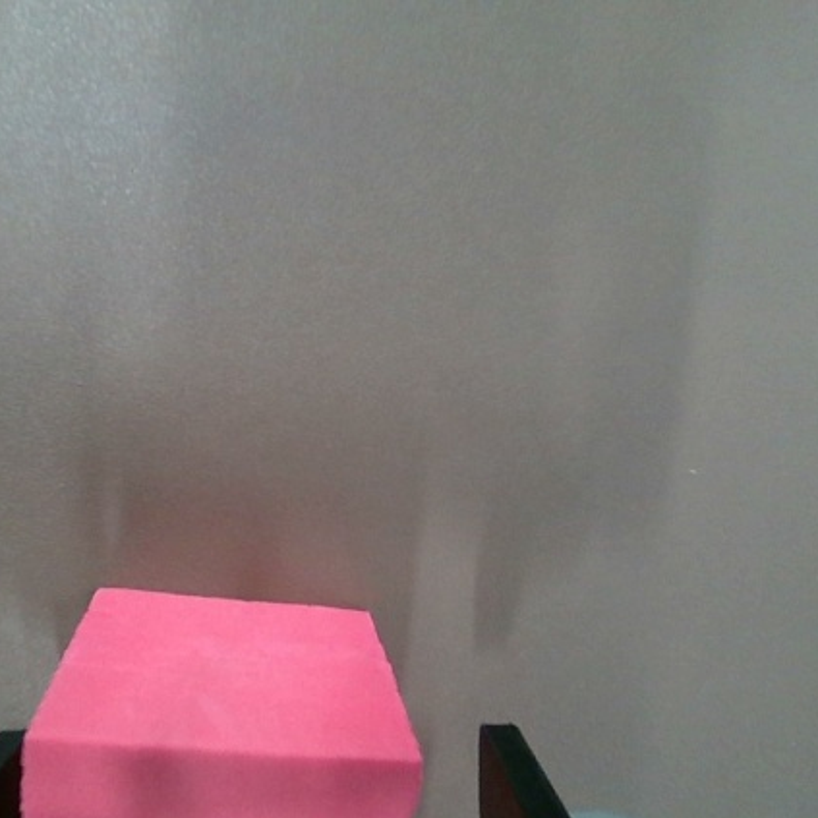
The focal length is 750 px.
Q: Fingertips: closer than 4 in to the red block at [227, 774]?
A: yes
